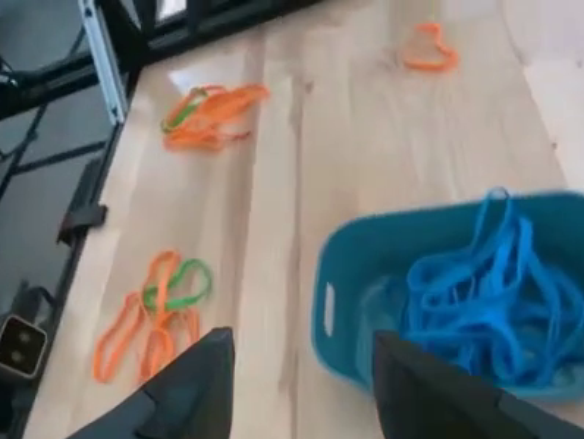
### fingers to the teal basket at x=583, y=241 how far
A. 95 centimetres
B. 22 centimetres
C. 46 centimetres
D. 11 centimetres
B. 22 centimetres

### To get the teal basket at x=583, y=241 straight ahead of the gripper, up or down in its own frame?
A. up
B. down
B. down

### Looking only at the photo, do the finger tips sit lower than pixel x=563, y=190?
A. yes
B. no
A. yes

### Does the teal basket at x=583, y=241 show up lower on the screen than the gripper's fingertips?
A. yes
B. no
B. no

